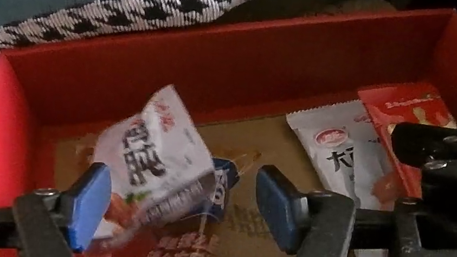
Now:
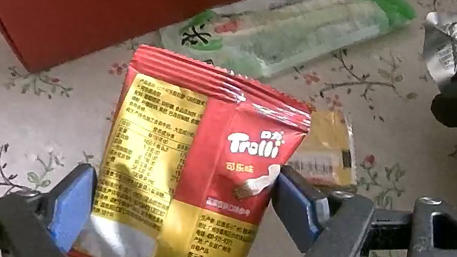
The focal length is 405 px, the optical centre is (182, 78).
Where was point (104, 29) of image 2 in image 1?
out of view
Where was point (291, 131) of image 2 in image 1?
out of view
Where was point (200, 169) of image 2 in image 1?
out of view
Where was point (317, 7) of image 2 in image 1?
out of view
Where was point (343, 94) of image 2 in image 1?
out of view
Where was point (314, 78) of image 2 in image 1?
out of view
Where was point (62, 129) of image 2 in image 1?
out of view
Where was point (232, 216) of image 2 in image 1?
out of view
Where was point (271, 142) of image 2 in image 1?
out of view
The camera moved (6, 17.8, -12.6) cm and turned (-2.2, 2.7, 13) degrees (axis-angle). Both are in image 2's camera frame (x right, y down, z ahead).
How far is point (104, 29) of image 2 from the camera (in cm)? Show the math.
In image 1: out of view, so can't triangulate
Depth ≈ 25.3 cm
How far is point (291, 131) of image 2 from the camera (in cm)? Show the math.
In image 1: out of view, so can't triangulate
Depth ≈ 15.1 cm
